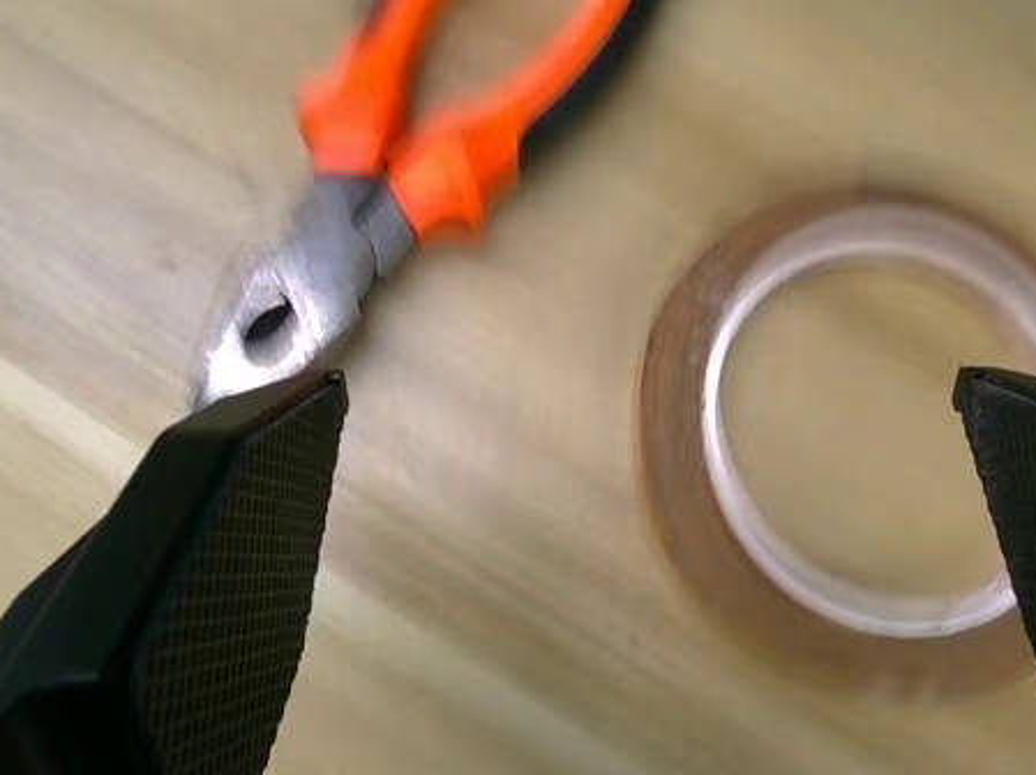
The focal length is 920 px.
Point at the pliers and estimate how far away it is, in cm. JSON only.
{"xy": [391, 187], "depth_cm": 18.4}
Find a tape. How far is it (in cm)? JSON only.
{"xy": [873, 637], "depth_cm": 18.6}
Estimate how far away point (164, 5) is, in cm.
20.1
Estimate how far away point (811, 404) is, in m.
0.197
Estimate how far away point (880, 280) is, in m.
0.205
